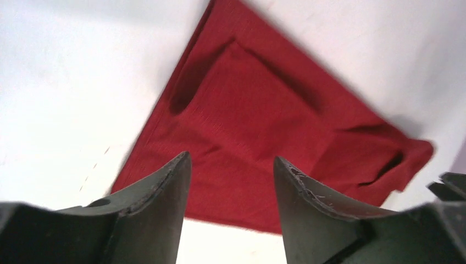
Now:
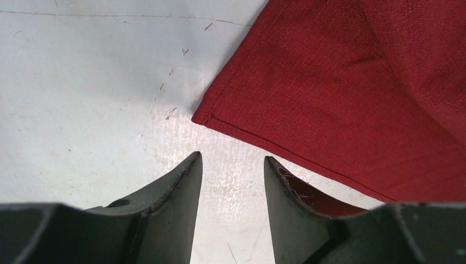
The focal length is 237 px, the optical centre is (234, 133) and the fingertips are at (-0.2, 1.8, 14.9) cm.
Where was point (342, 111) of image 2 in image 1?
[213, 180]
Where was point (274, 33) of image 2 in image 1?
[149, 146]
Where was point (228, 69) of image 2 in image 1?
[125, 170]
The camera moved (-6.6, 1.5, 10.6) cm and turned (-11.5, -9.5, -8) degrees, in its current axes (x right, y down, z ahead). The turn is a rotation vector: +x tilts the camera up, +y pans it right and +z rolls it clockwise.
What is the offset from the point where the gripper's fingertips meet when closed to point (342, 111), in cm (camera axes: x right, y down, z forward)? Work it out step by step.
Same point in image 1: (213, 180)
Lens distortion: small
Corrected for the turn = (213, 180) rotated by (11.5, 9.5, 8) degrees = (249, 131)
Parallax in x = 249 - 342 = -93 px
Pixels from centre = 249 - 234 = 15 px
Depth = (focal length · move right - pixels from centre · move ahead) / parallax = (237 · (-6.6) - 15 · 10.6) / (-93) = (-1564.2 - 159) / (-93) = -1723.2 / (-93) = 18.5 cm
Right of the camera = (x - centre x) · depth / focal length = (342 - 234) · 18.5 / 237 = 8.4 cm
Down from the camera = (y - centre y) · depth / focal length = (111 - 133) · 18.5 / 237 = -1.7 cm
Offset = (right, down, depth) - fingertips = (8.4, -1.7, 18.5) - (-0.2, 1.8, 14.9) = (8.6, -3.5, 3.6) cm
Is that point where the fingertips would close? no
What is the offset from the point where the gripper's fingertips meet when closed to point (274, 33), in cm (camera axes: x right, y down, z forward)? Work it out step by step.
Same point in image 1: (149, 146)
Lens distortion: small
Corrected for the turn = (149, 146) rotated by (11.5, 9.5, 8) degrees = (193, 90)
Parallax in x = 193 - 274 = -81 px
Pixels from centre = 193 - 234 = -41 px
Depth = (focal length · move right - pixels from centre · move ahead) / parallax = (237 · (-6.6) - (-41) · 10.6) / (-81) = (-1564.2 - (-434.6)) / (-81) = -1129.6 / (-81) = 13.9 cm
Right of the camera = (x - centre x) · depth / focal length = (274 - 234) · 13.9 / 237 = 2.3 cm
Down from the camera = (y - centre y) · depth / focal length = (33 - 133) · 13.9 / 237 = -5.9 cm
Offset = (right, down, depth) - fingertips = (2.3, -5.9, 13.9) - (-0.2, 1.8, 14.9) = (2.5, -7.7, -1.0) cm
Is that point where the fingertips would close? no
